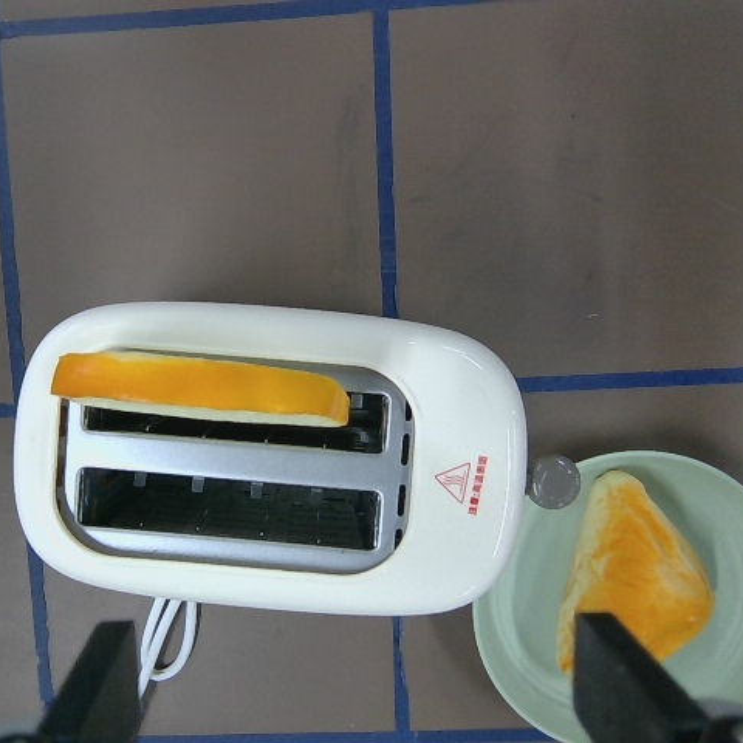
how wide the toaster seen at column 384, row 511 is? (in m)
0.130 m

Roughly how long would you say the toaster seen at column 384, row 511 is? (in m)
0.219 m

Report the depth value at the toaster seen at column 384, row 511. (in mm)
310 mm

